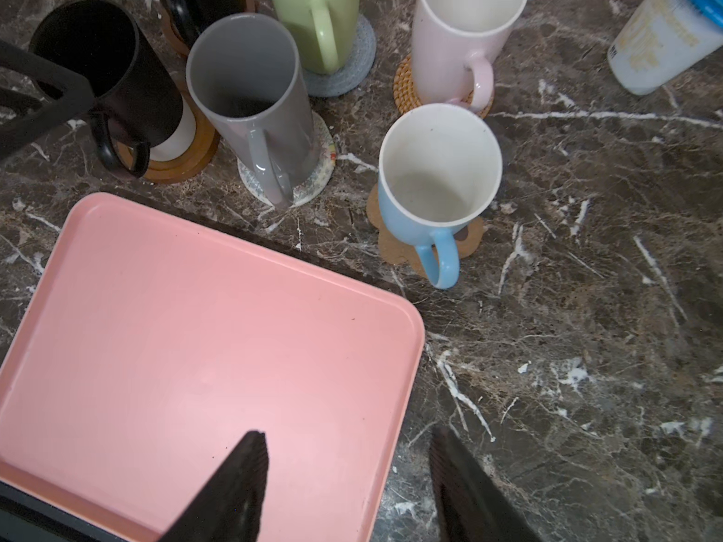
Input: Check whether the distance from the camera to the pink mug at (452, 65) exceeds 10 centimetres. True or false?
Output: true
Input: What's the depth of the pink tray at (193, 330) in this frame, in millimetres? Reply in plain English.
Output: The pink tray at (193, 330) lies at roughly 303 millimetres from the camera.
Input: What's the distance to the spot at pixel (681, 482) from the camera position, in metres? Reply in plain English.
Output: From the viewpoint of this photo, the spot at pixel (681, 482) is 0.288 metres away.
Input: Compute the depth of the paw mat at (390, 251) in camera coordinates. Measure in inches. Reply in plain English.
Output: The paw mat at (390, 251) appears at a camera distance of 12.3 inches.
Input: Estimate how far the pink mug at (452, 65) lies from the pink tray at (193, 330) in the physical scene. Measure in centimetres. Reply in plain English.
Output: Measured in 3D, the distance from the pink tray at (193, 330) to the pink mug at (452, 65) is 32.6 centimetres.
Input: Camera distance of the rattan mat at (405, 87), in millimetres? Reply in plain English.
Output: The depth of the rattan mat at (405, 87) is 339 millimetres.
